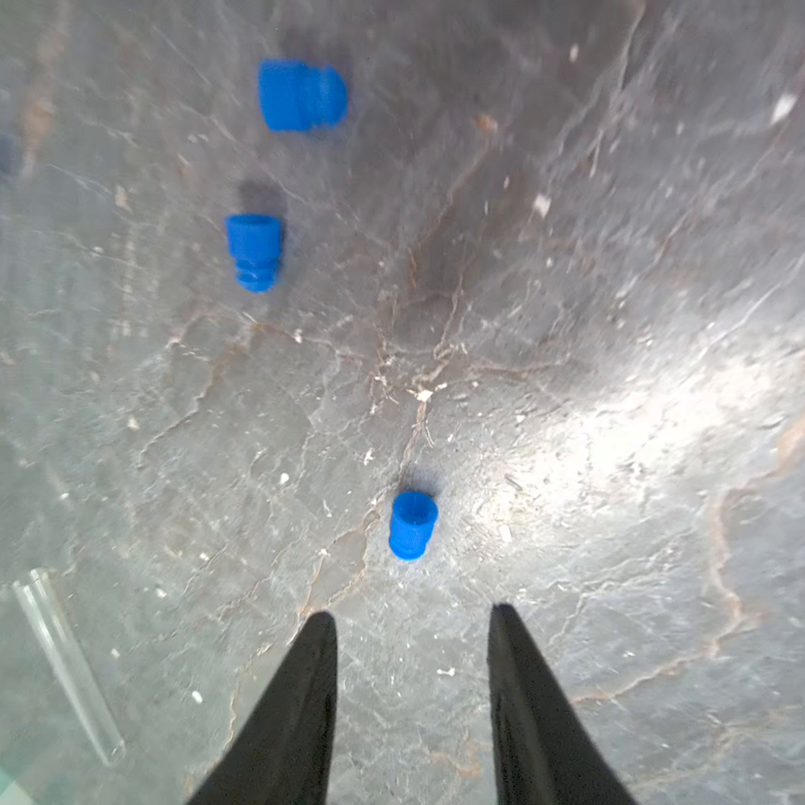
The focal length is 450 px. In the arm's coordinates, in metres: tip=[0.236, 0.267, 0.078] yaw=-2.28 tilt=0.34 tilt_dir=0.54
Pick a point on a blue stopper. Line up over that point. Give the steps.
Blue stopper: pixel (412, 524)
Where the gripper would land: (475, 478)
Gap right in the image ≈ -0.019 m
Gap up in the image ≈ -0.015 m
Image right, in the arm's axes = (cos(yaw), sin(yaw)) = (cos(-2.28), sin(-2.28)) = (-0.651, -0.759)
Image up, in the arm's axes = (-sin(yaw), cos(yaw)) = (0.759, -0.651)
Move = gap right × image right + gap up × image up = -0.019 × (-0.651, -0.759) + (-0.015) × (0.759, -0.651) = (0.001, 0.024) m
Goal = tip + move = (0.236, 0.267) + (0.001, 0.024) = (0.237, 0.291) m
Length of the move = √(0.001² + 0.024²) = 0.024 m
Lined up before moving (within 0.02 m)? 0.024 ≥ 0.02, so no
